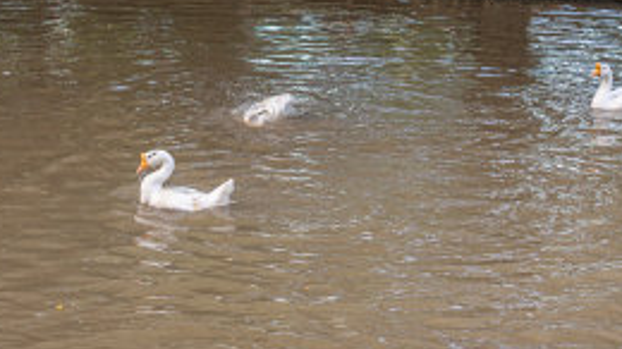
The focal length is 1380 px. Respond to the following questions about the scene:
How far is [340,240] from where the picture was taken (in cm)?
903

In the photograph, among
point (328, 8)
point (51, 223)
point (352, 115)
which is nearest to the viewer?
point (51, 223)

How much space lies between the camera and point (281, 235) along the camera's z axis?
9080mm

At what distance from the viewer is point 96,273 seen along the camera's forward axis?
8.21 meters

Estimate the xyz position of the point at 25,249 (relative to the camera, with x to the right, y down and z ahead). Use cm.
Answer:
(-178, 47, 856)

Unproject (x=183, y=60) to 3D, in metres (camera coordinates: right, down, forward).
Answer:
(-1.45, -1.29, 15.62)

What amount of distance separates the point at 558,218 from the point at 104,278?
3.36m

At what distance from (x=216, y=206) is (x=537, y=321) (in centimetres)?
269

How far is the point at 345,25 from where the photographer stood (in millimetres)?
19190

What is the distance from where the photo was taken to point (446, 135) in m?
12.3

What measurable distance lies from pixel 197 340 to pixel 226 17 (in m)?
12.6

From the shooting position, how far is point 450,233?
930 centimetres

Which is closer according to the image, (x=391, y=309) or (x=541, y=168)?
(x=391, y=309)

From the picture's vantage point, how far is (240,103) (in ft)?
43.7

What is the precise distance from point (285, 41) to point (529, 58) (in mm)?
3052

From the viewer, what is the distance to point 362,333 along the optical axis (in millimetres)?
7450

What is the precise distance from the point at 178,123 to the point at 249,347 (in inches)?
214

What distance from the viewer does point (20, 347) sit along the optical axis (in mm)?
7031

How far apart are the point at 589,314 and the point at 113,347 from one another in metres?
2.68

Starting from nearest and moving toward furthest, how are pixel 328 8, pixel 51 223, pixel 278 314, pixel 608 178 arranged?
pixel 278 314, pixel 51 223, pixel 608 178, pixel 328 8

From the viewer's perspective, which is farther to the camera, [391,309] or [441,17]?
[441,17]

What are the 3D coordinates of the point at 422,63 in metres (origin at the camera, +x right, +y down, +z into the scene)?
(1.28, -1.29, 16.12)

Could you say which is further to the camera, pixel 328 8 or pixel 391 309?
pixel 328 8
